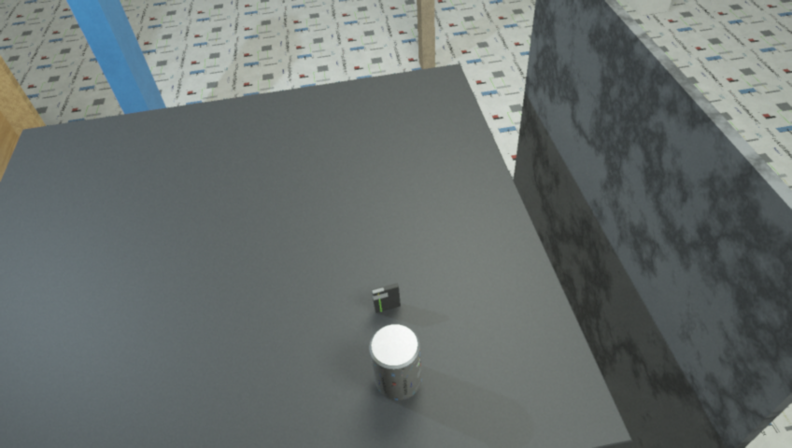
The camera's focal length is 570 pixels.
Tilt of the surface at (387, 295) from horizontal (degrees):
89 deg
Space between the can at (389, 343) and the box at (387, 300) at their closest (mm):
96 millimeters
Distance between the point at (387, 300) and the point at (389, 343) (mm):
154 millimeters
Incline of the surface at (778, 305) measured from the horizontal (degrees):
90 deg
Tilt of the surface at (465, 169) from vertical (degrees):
90 deg
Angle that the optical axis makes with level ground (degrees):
48 deg
